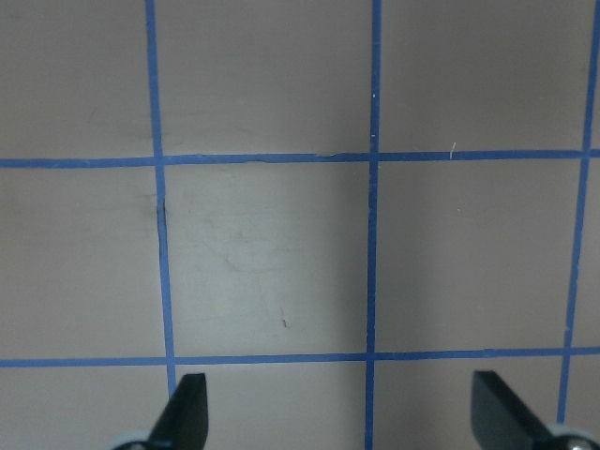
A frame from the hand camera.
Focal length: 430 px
What's the distance from my viewpoint to point [136, 112]? Answer in inches. A rough figure will do. Number only.
Answer:
19
Depth estimate for point [288, 413], please. Answer in inches. A rough figure will do. Number only.
Answer:
21
Guess how far point [362, 132] is from the lens. Answer in inches. A rough figure will do. Number only.
Answer:
19
Compute the depth of point [566, 395] in camera coordinates. Answer in inches. A rough figure will do. Number only.
Answer:
21
How far is point [566, 395] from point [354, 368]? Answer in inches. A rough figure will do. Number only.
Answer:
11
need distance point [63, 322] to point [362, 132]
Answer in inches. A rough figure will do. Number only.
Answer:
16
Can you tell if point [354, 368] is more than 50 inches away from the camera? True or false?
Answer:
False.
